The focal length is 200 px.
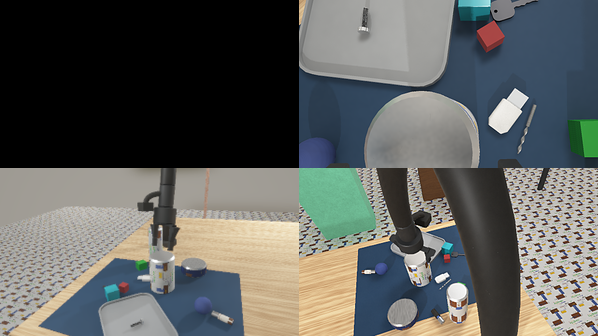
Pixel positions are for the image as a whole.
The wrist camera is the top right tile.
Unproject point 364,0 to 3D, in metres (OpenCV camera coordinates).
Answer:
(-0.110, -0.110, 0.263)

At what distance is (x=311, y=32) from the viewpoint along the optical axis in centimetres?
26.8

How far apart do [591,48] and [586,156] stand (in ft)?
0.378

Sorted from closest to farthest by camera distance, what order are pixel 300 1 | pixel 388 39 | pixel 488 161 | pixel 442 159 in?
pixel 442 159
pixel 488 161
pixel 388 39
pixel 300 1

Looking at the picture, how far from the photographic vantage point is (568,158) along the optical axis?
20.8cm

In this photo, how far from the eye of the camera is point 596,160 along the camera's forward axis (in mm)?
204

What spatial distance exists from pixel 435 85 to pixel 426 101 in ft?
0.374

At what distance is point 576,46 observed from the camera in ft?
0.725

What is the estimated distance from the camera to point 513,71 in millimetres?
227

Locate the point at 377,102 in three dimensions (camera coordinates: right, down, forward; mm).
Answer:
(-87, 23, 245)

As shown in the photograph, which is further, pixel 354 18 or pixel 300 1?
pixel 300 1

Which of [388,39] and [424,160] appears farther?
[388,39]

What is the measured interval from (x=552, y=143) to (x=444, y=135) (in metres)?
0.149

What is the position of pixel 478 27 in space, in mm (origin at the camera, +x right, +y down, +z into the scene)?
(35, -68, 239)

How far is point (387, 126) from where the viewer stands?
12.5 centimetres

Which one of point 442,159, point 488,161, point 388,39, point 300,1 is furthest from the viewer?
point 300,1

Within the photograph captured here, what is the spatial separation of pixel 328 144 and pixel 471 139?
187 mm

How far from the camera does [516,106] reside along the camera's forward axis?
0.697 ft

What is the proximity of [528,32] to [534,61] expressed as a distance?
3.4 cm

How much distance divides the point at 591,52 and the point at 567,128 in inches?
3.41

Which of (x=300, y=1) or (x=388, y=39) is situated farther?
(x=300, y=1)

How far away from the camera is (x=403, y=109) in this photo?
12.5 centimetres

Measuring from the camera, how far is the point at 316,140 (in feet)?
0.723
